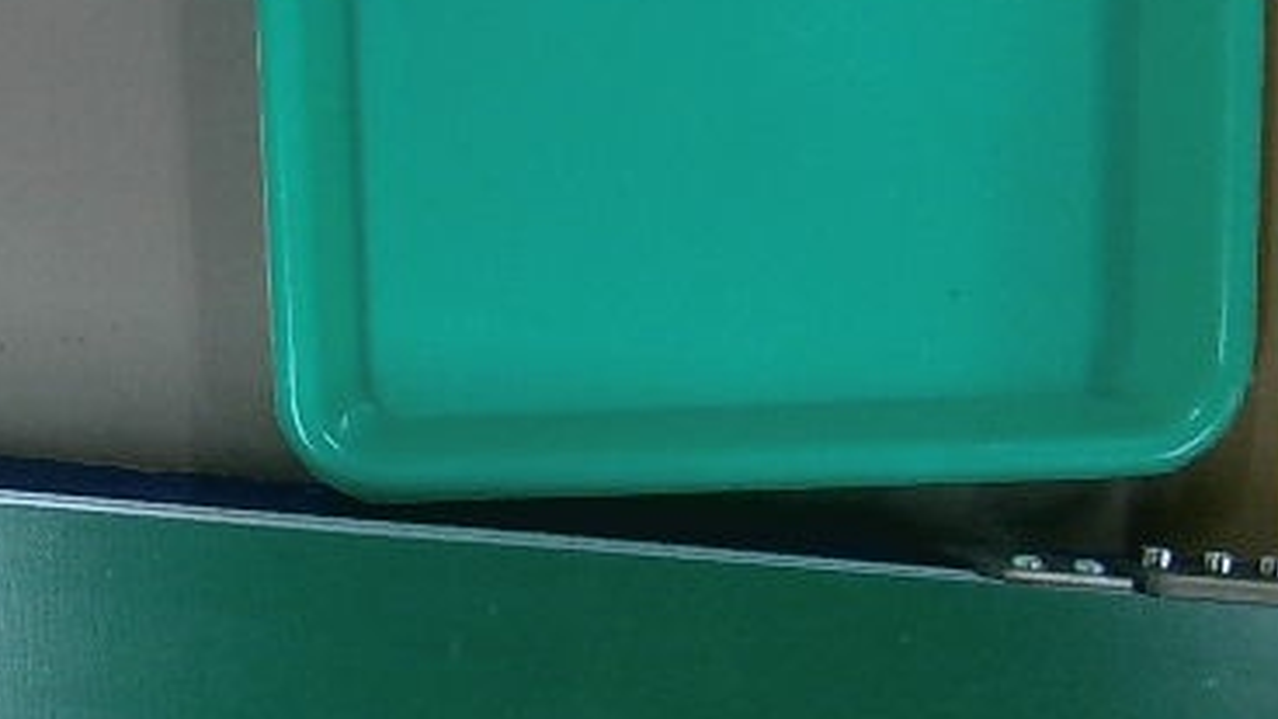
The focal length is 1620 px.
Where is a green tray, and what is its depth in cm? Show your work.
Pixel: (758, 98)
Edge pixels: (265, 111), (1258, 111)
Span in pixels = 1258 - 265 = 993 px
Physical span ≈ 25.0 cm
Distance = focal length * physical span / span in pixels = 1620 * 25.0 / 993 = 40.8 cm
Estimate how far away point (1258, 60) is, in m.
0.405
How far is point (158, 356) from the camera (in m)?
0.441
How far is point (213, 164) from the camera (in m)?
0.434
